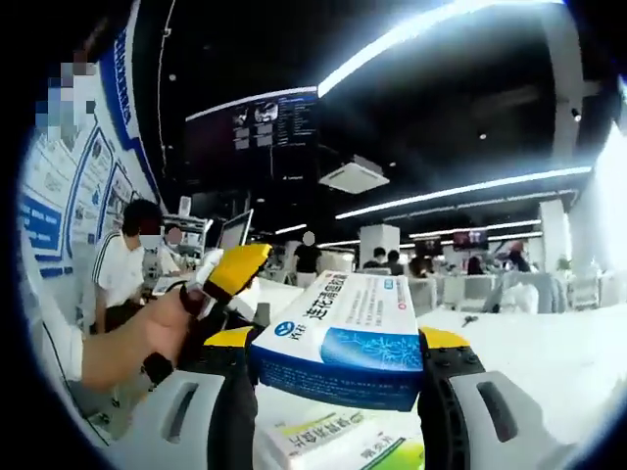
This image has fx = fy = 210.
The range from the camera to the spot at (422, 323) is 77.5 cm.
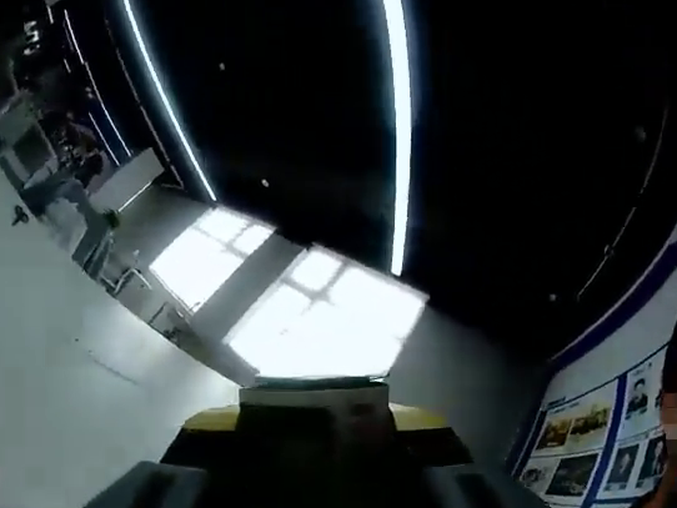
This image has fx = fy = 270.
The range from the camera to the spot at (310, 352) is 262.4 cm.
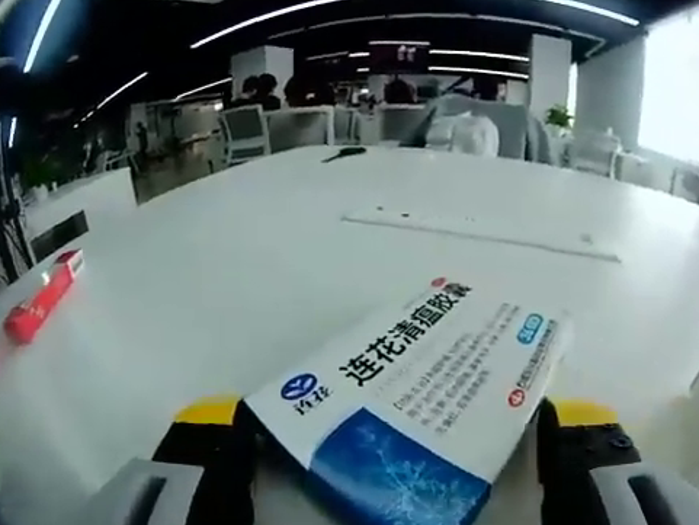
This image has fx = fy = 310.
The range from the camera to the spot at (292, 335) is 17.3 cm.
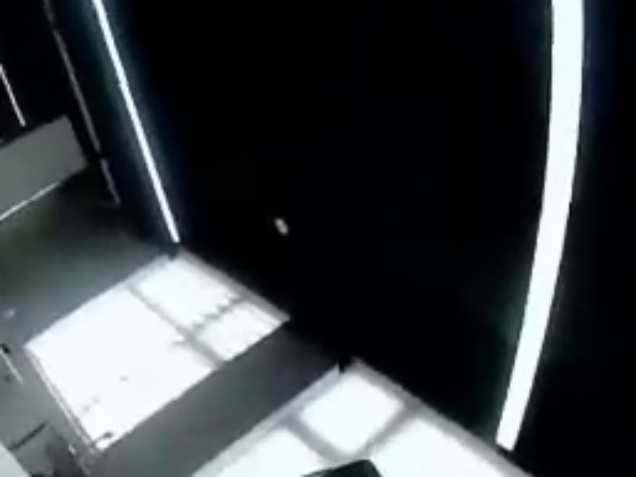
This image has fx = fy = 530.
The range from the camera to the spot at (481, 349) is 299.5 cm.
